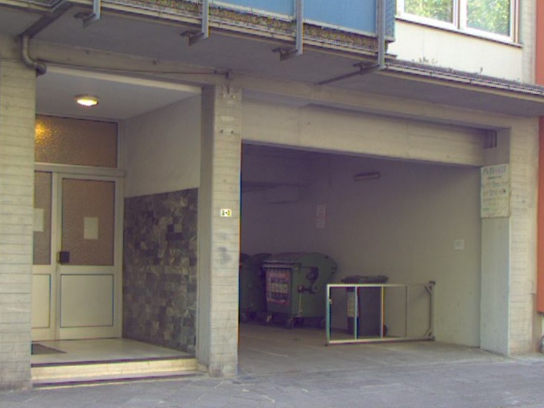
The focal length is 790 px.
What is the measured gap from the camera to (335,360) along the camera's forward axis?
34.2ft

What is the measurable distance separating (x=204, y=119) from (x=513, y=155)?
5.47 meters

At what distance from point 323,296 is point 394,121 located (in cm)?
475

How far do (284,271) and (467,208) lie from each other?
375 cm

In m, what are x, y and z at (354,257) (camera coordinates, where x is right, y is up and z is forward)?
(1.57, -0.99, 15.42)

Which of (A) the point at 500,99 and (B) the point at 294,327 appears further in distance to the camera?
(B) the point at 294,327

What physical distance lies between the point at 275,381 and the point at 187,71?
3.61 meters

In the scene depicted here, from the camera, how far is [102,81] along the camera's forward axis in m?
9.42

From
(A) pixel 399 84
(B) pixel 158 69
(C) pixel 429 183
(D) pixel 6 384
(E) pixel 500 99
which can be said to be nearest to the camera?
(D) pixel 6 384

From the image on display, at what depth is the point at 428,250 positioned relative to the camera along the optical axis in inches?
546

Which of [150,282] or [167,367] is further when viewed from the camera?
[150,282]

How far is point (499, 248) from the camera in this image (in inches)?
491

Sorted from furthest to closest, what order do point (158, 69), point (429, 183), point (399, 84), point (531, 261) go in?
point (429, 183) → point (531, 261) → point (399, 84) → point (158, 69)

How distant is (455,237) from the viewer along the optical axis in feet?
44.0

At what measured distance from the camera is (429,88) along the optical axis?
36.0ft

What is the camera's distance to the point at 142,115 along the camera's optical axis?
11.0 meters

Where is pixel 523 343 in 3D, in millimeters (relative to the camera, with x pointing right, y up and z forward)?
(3884, -2095, 12593)

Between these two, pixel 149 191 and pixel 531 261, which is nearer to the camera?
pixel 149 191

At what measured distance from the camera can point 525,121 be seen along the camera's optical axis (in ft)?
41.8

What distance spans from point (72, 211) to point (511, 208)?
6636 mm

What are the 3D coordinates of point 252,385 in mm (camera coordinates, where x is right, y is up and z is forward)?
(-221, -1925, 8656)

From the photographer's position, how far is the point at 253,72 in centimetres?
992

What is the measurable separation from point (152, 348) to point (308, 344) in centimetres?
291
